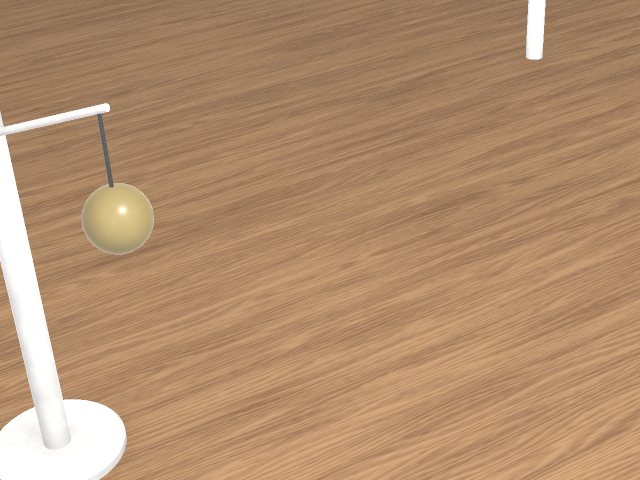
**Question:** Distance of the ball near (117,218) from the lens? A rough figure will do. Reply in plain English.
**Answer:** The ball near (117,218) sits about 844mm away.

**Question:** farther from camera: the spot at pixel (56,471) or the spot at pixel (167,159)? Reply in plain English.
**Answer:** The spot at pixel (167,159) is more distant.

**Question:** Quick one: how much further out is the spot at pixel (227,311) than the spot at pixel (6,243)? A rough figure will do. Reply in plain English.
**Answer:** Approximately 327mm.

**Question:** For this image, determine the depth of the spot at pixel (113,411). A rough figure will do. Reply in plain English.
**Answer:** 1092mm from the camera.

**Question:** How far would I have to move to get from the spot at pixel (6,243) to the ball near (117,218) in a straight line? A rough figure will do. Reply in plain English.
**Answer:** That's roughly 139mm.

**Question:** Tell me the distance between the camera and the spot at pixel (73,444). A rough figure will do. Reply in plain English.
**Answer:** It's 1050mm away.

